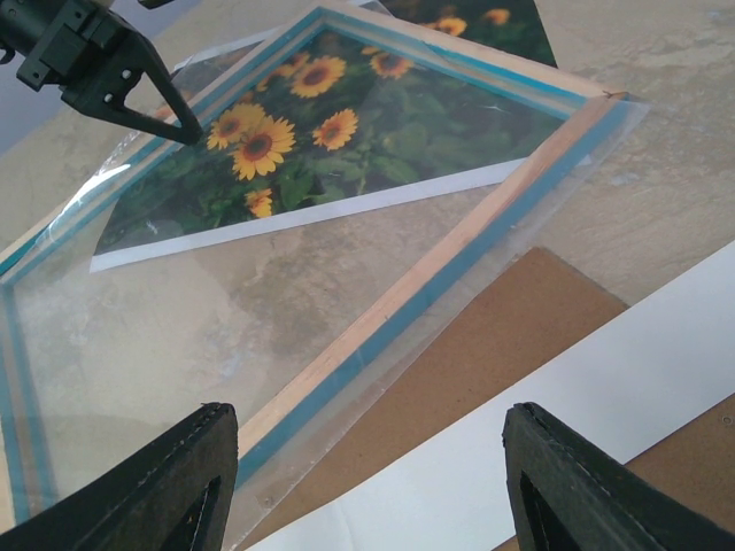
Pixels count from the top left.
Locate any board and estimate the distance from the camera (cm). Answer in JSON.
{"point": [482, 357], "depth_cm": 22.5}
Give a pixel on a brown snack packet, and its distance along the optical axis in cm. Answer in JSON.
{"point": null, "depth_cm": null}
